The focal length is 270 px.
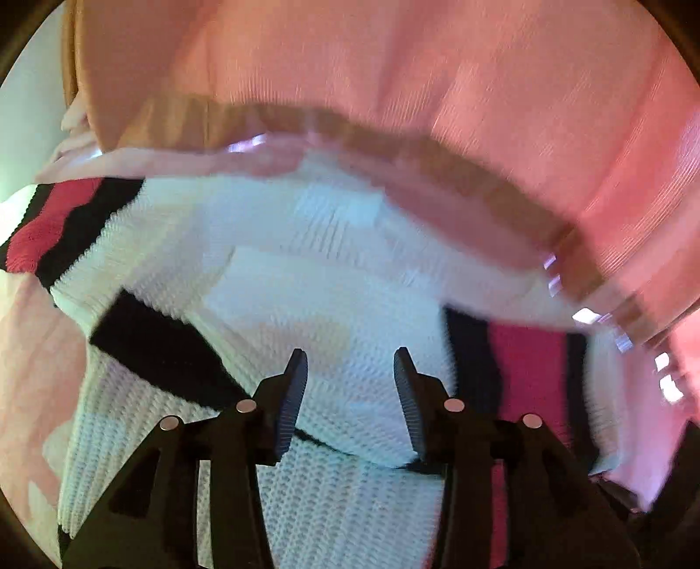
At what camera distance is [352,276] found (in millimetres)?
191

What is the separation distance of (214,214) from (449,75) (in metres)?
0.23

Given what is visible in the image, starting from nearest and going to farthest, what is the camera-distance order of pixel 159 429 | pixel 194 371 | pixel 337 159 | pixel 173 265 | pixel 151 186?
1. pixel 159 429
2. pixel 194 371
3. pixel 173 265
4. pixel 151 186
5. pixel 337 159

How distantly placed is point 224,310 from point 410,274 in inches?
5.47

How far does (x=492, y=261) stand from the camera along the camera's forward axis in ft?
0.85

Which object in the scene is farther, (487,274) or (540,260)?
(540,260)

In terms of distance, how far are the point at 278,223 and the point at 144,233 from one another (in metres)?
0.11

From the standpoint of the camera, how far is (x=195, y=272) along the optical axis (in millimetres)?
165

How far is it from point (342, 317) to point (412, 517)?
13.4cm

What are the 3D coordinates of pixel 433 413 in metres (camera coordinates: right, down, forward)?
(0.026, 0.041, 0.079)

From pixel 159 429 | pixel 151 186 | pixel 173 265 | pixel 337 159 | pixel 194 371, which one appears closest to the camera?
pixel 159 429

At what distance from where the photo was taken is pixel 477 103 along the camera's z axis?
18.0 cm

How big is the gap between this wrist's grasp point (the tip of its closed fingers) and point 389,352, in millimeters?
43

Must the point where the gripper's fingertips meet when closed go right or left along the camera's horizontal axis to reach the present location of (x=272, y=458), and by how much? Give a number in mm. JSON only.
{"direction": "left", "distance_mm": 23}

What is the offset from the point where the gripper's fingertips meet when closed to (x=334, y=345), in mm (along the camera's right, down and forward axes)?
(-10, 0, 30)

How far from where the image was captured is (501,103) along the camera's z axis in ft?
0.56

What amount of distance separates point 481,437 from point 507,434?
0.01 metres

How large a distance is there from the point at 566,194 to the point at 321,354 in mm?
303

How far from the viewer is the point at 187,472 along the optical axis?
0.05 metres

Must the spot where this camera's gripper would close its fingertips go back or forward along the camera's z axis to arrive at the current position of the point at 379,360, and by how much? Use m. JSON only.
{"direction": "forward", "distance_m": 0.031}

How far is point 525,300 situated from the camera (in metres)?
0.24

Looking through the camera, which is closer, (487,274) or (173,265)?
(173,265)

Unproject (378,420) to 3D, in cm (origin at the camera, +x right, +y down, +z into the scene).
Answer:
(1.5, 7.4, 13.9)

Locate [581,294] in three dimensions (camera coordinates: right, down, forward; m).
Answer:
(0.275, 0.008, 0.238)

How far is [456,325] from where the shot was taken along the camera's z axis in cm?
19.2

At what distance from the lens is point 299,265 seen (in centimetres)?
18.6

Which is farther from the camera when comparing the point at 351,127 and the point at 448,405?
the point at 351,127
